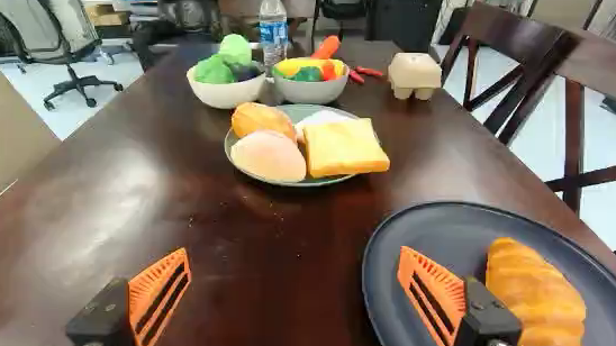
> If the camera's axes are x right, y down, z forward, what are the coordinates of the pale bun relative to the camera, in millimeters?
(-39, -67, 364)
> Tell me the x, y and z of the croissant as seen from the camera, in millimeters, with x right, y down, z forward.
(196, 71, 214)
